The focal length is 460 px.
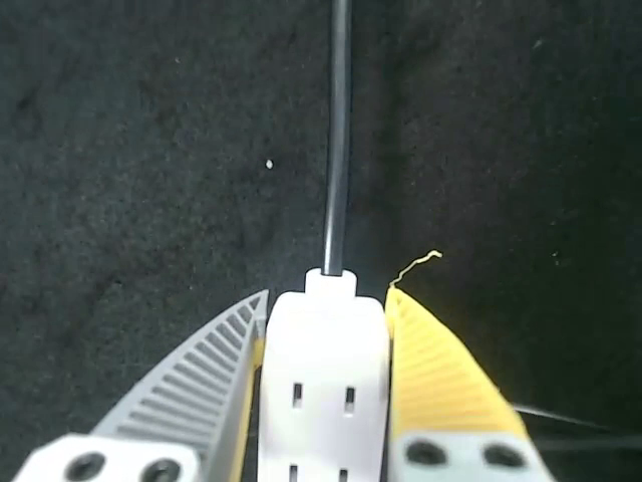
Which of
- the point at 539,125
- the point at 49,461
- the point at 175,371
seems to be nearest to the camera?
the point at 49,461

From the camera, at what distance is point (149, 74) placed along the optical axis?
0.13 meters

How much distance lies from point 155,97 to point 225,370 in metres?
0.08

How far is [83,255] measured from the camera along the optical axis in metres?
0.14

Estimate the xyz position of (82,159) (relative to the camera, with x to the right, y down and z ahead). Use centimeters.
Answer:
(-6.8, -2.3, 13.6)

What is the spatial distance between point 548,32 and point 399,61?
1.63 inches

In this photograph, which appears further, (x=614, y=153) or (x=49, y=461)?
(x=614, y=153)

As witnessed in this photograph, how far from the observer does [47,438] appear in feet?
0.50

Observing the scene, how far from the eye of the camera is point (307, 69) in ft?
0.43

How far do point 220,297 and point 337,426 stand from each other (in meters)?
0.06

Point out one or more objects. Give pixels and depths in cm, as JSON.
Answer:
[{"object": "white outlet block", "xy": [323, 393], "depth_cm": 10.5}]

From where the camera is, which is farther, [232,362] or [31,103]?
[31,103]

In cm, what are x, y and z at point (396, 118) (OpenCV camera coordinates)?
(2.5, -3.3, 13.1)

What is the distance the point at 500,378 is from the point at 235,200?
0.326 feet

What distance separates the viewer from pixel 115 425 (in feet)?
0.26

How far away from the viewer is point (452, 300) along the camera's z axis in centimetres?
14.0

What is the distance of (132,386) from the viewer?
14.9cm

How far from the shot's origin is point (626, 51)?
127 millimetres
